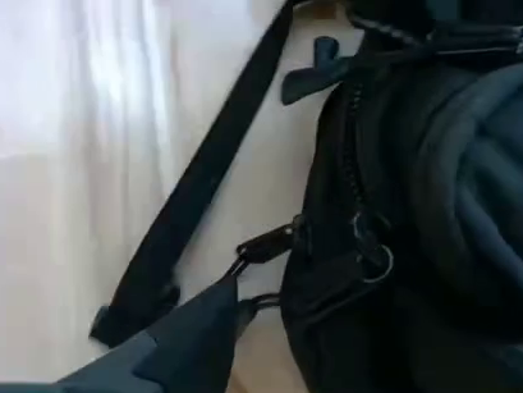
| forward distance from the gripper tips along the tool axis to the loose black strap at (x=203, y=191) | 62 mm |
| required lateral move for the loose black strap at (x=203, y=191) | Left |
